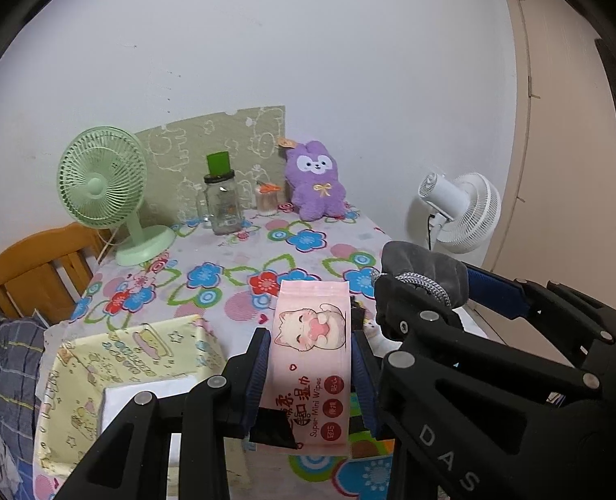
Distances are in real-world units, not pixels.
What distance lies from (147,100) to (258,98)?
0.30 meters

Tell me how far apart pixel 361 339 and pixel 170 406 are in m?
0.08

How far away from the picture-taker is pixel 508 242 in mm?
966

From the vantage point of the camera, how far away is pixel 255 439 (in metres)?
0.08

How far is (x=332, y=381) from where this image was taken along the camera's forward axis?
99 millimetres

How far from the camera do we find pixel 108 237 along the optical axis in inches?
22.65

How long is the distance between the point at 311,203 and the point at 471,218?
1.631 ft

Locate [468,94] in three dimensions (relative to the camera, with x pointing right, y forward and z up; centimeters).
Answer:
(62.7, 69.6, 63.1)

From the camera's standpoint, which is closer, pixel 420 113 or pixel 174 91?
pixel 174 91

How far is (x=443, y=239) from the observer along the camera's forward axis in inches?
29.45

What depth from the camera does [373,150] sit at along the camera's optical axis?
730 mm

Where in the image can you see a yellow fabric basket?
[101, 376]

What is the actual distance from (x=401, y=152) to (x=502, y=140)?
665 millimetres

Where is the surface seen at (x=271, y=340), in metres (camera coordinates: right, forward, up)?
(-0.018, 0.115, -0.044)

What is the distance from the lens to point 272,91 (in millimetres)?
564

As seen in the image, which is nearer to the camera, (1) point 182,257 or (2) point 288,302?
(2) point 288,302

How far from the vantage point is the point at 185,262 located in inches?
18.88

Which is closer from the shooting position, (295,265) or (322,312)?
(322,312)
